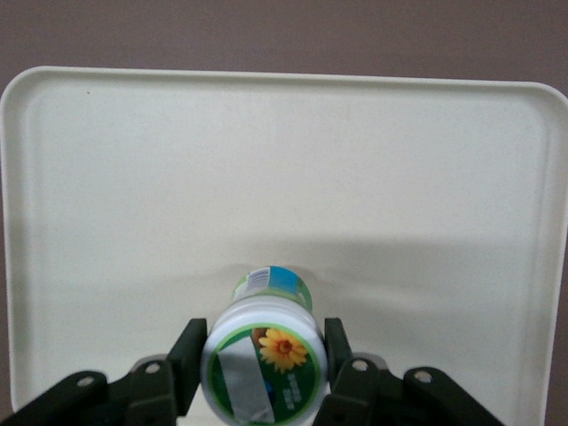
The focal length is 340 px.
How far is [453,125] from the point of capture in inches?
9.17

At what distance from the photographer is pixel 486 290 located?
0.801 feet

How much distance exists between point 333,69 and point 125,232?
0.186 m

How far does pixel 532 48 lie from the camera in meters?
0.229

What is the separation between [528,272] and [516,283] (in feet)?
0.039

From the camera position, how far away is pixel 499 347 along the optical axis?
0.814 ft

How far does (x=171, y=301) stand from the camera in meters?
0.250

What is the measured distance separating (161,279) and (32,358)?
11.7 cm

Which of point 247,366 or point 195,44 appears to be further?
point 195,44

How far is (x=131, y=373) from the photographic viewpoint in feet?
0.343

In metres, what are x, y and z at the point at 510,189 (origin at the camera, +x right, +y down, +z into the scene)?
(0.155, -0.017, 0.236)

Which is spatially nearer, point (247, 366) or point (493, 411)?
point (247, 366)

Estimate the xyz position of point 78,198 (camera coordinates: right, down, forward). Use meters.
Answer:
(-0.151, -0.011, 0.244)

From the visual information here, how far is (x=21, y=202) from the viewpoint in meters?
0.244

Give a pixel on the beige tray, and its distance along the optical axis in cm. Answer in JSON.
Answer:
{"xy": [399, 178], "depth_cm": 23.8}

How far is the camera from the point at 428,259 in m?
0.243

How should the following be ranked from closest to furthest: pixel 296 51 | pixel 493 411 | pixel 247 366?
pixel 247 366
pixel 296 51
pixel 493 411

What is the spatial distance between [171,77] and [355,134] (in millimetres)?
132

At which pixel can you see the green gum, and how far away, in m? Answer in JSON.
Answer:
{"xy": [264, 361], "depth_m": 0.138}
